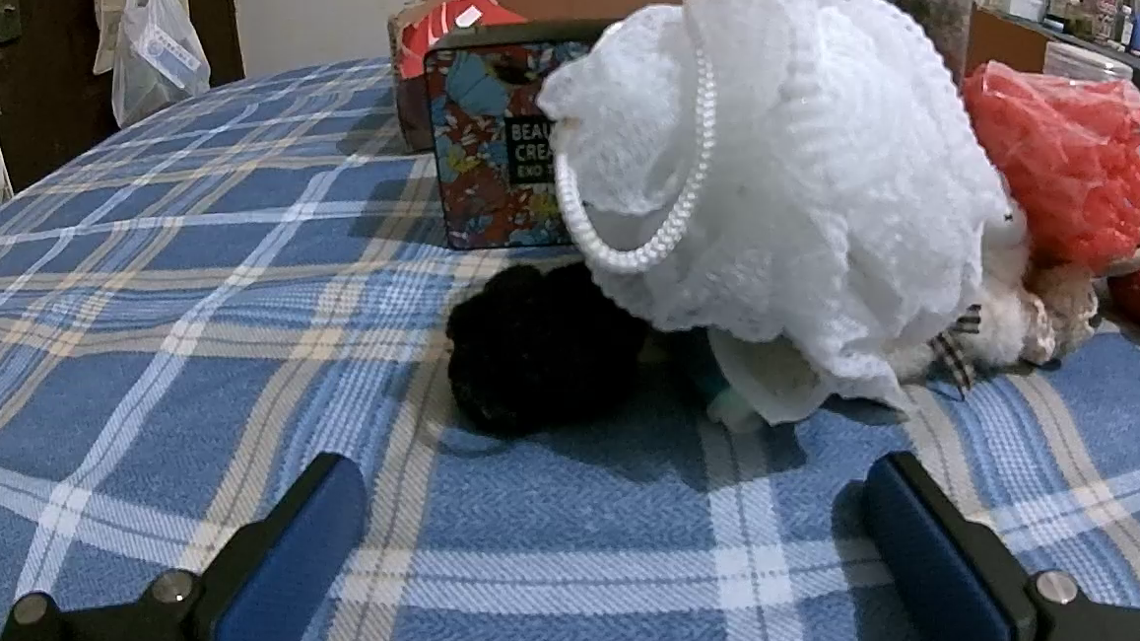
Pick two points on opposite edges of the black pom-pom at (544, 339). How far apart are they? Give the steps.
True size ≈ 3.4 cm
Opposite edges: (529, 265), (563, 423)
Apparent size = sqrt((563 - 529)^2 + (423 - 265)^2) = 162 px
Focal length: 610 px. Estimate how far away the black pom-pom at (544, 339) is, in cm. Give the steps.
Depth = focal length * true size / apparent size = 610 * 3.4 / 162 = 12.8 cm
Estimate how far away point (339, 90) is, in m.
0.41
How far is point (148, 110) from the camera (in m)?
0.85
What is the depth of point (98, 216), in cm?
23.3
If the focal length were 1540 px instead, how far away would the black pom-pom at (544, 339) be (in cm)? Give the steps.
Depth = focal length * true size / apparent size = 1540 * 3.4 / 162 = 32.3 cm
